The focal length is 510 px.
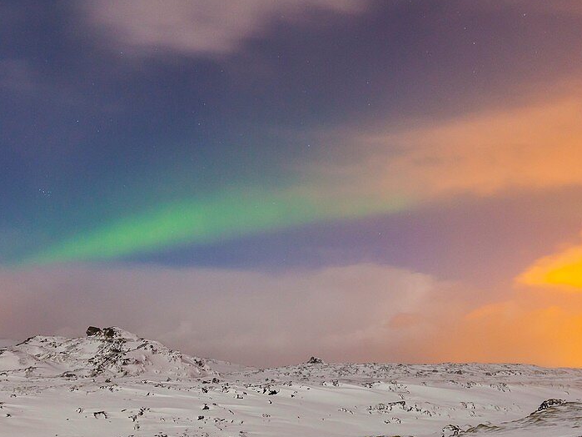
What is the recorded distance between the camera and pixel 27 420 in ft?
48.7

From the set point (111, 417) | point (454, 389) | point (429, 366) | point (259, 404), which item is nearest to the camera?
point (111, 417)

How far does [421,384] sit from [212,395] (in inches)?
465

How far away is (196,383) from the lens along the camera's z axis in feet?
86.9

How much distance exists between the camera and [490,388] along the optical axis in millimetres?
28325

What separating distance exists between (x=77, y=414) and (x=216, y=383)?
1108 cm

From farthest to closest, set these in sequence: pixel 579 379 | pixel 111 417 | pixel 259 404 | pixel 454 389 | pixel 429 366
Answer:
pixel 429 366, pixel 579 379, pixel 454 389, pixel 259 404, pixel 111 417

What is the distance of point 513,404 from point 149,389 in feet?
56.6

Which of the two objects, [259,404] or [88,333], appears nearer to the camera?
[259,404]

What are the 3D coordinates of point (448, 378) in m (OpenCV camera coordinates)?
(11.16, 11.37, 35.21)

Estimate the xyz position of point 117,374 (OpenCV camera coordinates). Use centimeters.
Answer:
(-1249, 1135, 3612)

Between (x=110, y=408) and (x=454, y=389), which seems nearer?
(x=110, y=408)

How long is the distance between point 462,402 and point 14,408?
18536 millimetres

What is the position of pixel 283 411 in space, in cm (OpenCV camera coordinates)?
(-28, 730, 1871)

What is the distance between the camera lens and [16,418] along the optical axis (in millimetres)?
14922

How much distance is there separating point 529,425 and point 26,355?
131 ft

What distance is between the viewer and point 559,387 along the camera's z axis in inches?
1257

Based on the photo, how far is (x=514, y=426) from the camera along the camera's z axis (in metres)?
10.0

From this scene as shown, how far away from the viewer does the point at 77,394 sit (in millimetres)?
19460

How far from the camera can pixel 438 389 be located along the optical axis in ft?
83.1

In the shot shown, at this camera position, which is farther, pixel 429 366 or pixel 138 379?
pixel 429 366

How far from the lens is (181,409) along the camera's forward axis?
17.7 m

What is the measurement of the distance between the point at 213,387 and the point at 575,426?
1790 centimetres
